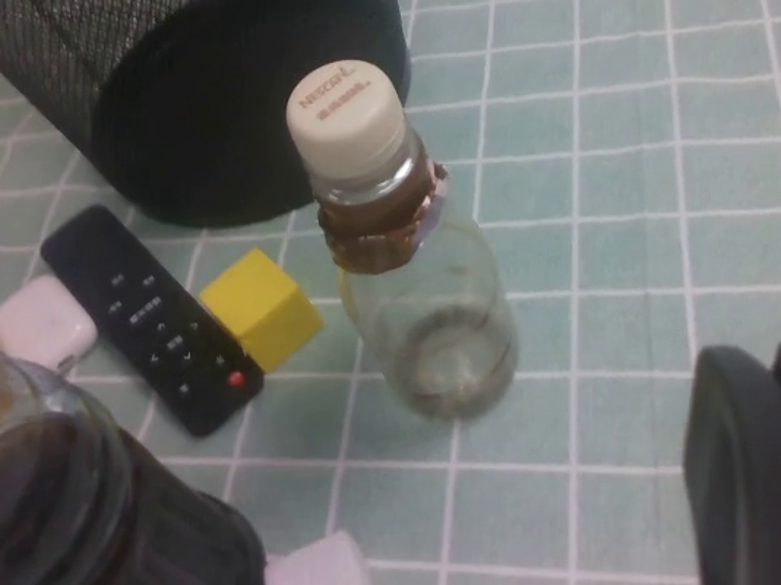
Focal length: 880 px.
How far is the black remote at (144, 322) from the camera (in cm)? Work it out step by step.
Physical size ~ 4.0 cm
Opposite edges: (116, 348), (182, 288)
Size in the image = sqrt((182 - 116)**2 + (348 - 288)**2) = 89 px
Distance from the camera = focal length * physical size / size in the image = 880 * 4.0 / 89 = 39.6 cm
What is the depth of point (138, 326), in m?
0.421
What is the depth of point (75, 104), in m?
0.399
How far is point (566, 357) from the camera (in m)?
0.384
